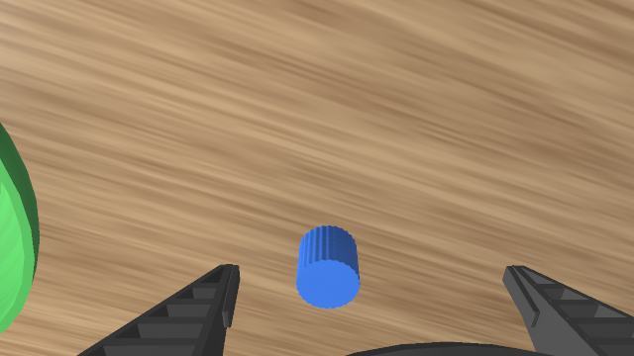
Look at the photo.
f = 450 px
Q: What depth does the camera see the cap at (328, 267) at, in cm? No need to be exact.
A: approximately 15 cm
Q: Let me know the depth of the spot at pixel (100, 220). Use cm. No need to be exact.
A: approximately 17 cm
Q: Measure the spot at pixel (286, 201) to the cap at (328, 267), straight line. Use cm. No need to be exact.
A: approximately 3 cm
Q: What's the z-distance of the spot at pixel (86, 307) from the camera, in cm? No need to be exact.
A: approximately 19 cm
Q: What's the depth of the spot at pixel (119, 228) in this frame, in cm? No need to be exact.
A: approximately 17 cm
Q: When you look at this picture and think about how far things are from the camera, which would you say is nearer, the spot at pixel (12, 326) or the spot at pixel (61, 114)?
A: the spot at pixel (61, 114)
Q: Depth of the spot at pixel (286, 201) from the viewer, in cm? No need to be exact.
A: approximately 17 cm
